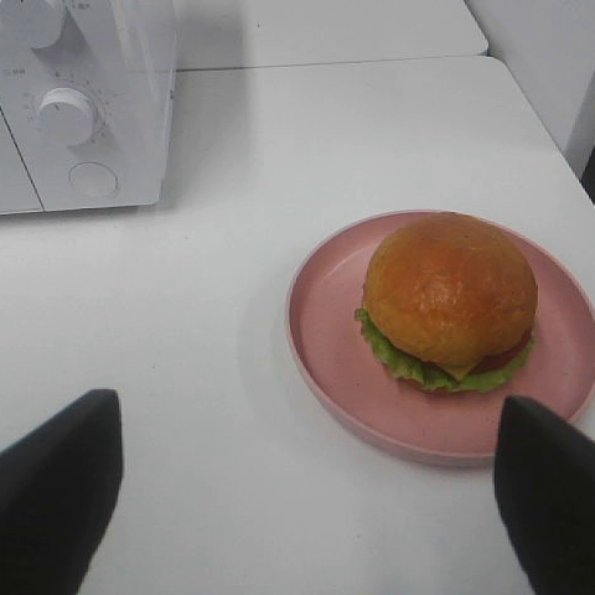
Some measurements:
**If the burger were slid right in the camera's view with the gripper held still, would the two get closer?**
No

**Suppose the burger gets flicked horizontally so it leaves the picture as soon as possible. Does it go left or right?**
Right

